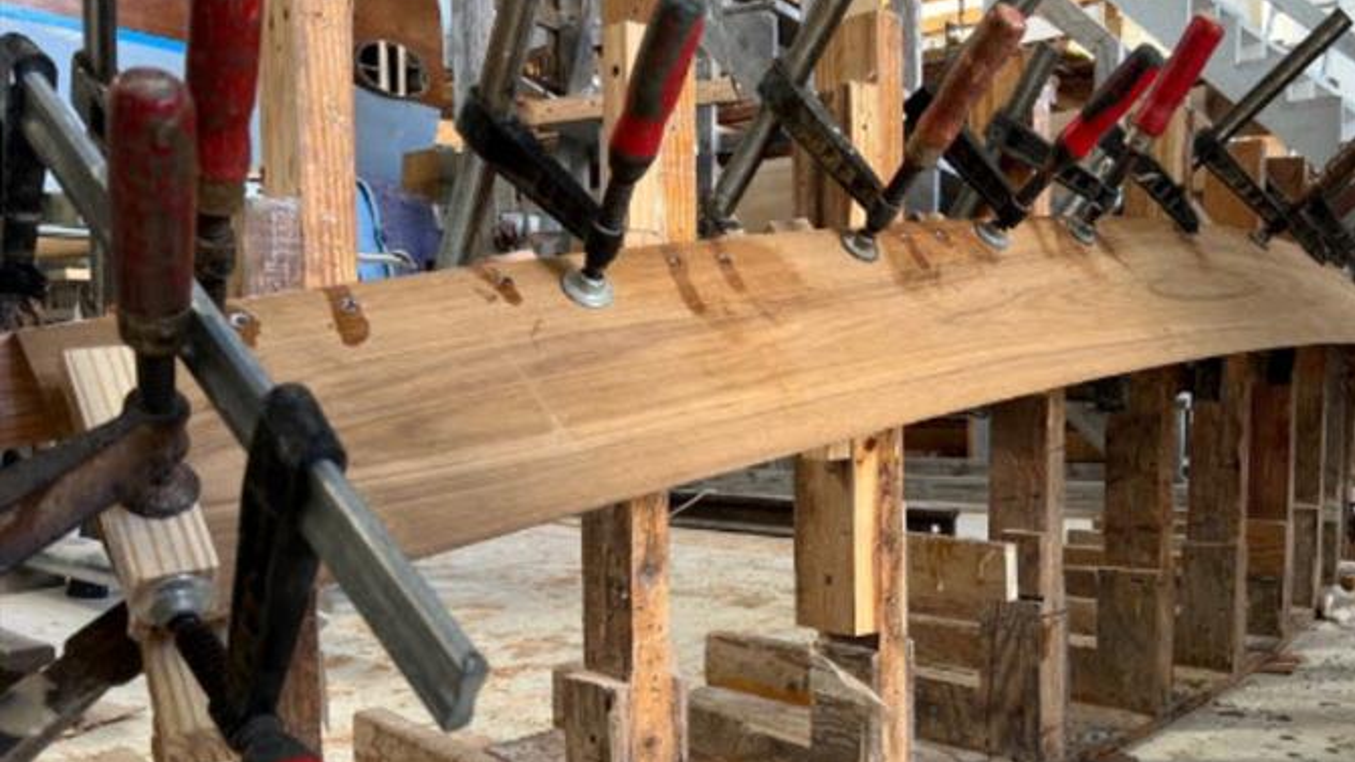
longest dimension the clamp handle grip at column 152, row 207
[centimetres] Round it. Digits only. 12
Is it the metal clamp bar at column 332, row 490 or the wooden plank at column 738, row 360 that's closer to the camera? metal clamp bar
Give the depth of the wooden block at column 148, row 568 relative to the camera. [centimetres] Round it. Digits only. 87
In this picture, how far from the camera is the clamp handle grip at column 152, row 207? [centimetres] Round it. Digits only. 73
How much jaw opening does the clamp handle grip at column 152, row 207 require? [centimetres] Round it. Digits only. 4
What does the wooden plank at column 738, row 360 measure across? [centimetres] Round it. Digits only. 19
